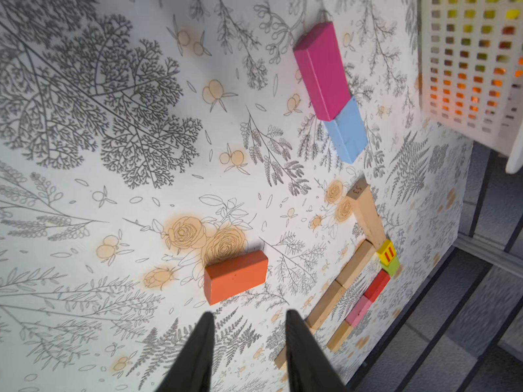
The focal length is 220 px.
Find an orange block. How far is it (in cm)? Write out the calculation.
Position in the image: (235, 277)
Edge pixels: (228, 257), (242, 292)
Apparent size = sqrt((242 - 228)**2 + (292 - 257)**2) = 38 px
Real size ~ 3.4 cm
Distance = focal length * real size / apparent size = 220 * 3.4 / 38 = 19.7 cm
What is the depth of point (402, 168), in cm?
32.4
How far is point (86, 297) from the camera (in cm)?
14.8
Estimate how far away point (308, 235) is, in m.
0.260
